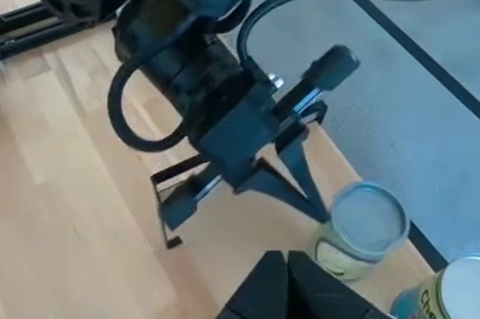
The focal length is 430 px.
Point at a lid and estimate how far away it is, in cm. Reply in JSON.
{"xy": [371, 223], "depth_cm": 34.7}
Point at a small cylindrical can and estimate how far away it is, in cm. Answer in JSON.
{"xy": [466, 309], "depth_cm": 30.1}
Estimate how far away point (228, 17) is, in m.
0.29
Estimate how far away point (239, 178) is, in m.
0.31
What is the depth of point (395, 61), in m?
1.92
